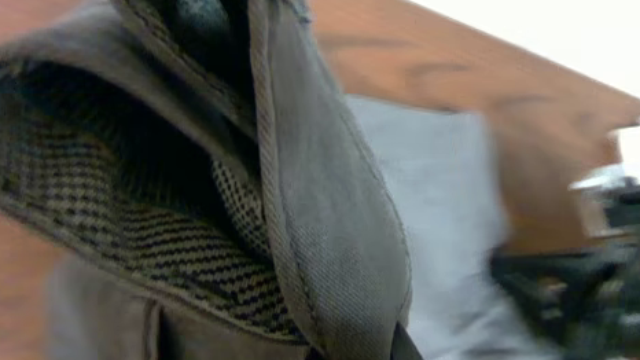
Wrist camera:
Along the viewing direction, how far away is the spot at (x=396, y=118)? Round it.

About 0.38 meters.

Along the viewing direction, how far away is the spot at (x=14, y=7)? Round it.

About 0.29 meters.

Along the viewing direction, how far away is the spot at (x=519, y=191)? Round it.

About 0.41 meters.

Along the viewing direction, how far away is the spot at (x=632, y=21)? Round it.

About 0.46 meters.

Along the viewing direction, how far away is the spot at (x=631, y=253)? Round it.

About 0.27 meters.

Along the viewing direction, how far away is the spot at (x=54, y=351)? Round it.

About 0.23 meters.

